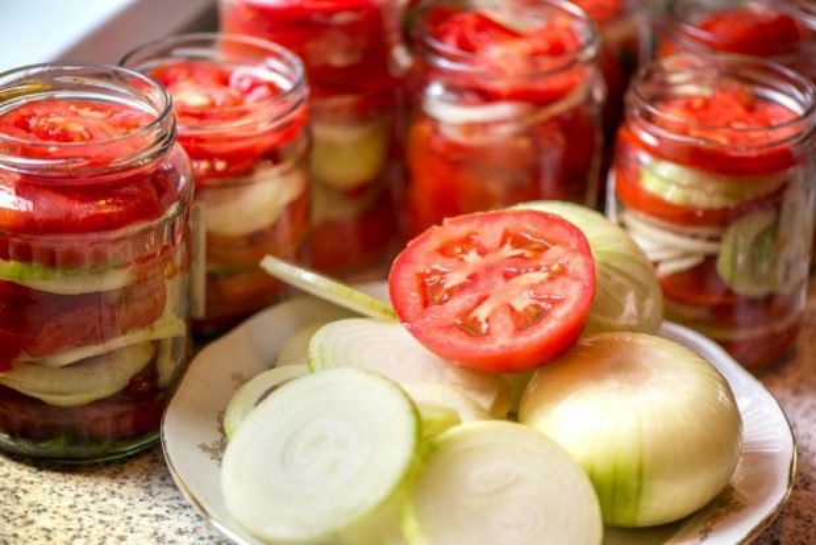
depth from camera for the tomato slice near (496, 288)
68.7 cm, roughly.

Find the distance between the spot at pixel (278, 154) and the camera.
The camera is 76.9 cm from the spot at pixel (278, 154).

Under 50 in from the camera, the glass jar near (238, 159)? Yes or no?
Yes.

